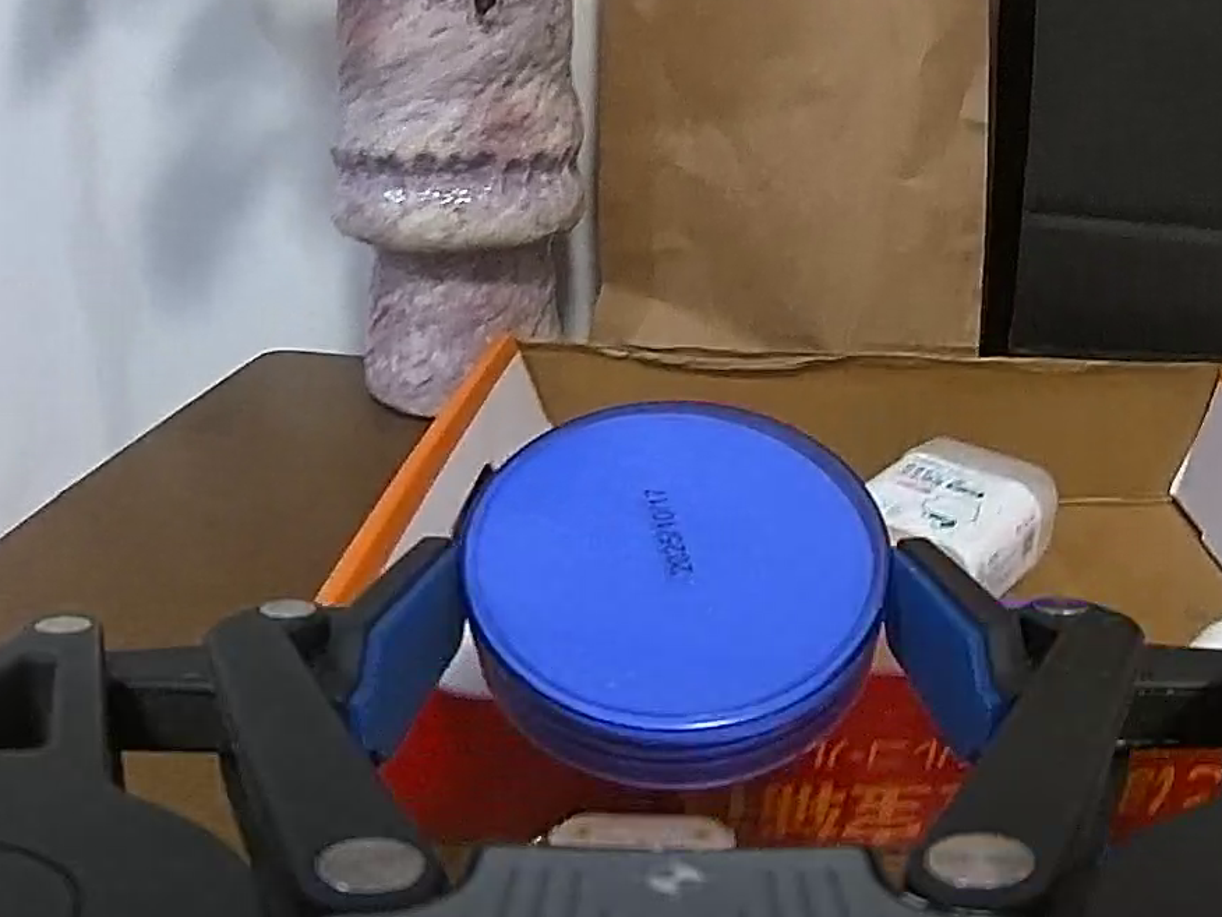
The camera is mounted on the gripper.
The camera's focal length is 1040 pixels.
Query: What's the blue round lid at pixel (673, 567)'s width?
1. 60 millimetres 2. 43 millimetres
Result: 1. 60 millimetres
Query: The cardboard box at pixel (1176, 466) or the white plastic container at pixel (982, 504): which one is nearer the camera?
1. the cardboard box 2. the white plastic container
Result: 2. the white plastic container
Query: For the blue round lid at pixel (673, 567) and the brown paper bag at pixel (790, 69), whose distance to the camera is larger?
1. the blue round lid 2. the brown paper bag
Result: 2. the brown paper bag
